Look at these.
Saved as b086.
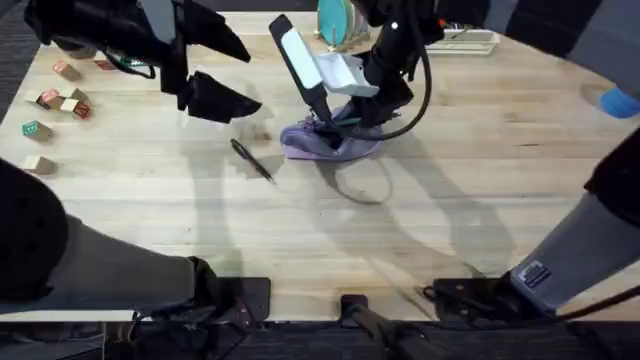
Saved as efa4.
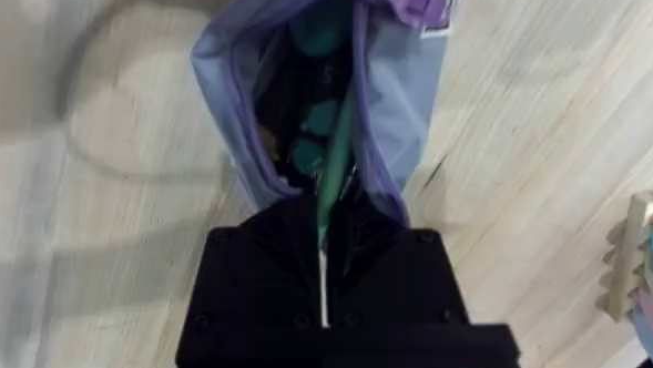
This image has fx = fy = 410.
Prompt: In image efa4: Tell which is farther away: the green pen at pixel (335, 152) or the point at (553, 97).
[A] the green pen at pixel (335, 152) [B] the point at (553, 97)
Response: B

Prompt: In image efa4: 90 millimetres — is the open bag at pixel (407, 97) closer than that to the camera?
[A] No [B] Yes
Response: A

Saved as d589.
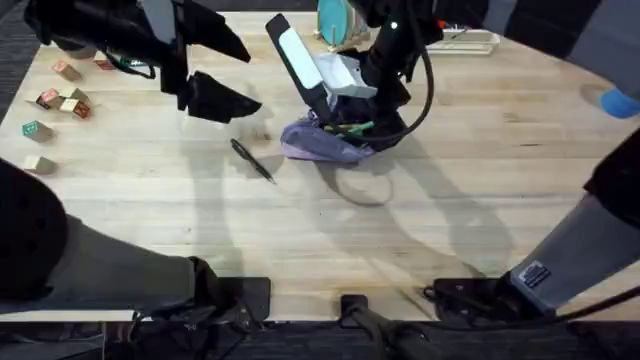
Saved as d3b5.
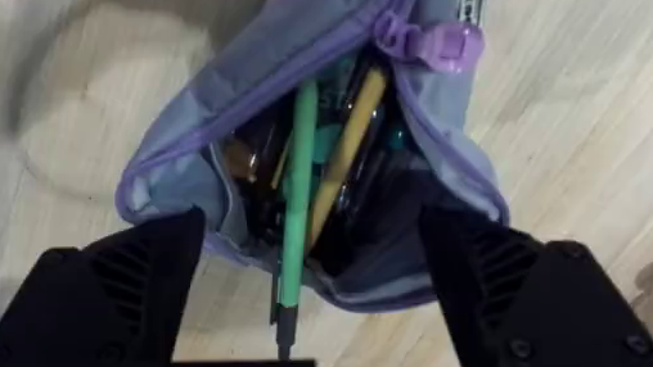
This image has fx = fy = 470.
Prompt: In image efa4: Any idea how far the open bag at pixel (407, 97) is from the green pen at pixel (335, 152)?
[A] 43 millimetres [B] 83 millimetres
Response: A

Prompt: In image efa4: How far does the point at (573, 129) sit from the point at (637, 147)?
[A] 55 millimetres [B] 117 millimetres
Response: A

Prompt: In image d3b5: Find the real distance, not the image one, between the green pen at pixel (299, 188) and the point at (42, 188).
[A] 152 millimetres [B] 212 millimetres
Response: A

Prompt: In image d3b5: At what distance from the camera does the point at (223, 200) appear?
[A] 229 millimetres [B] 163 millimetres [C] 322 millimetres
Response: A

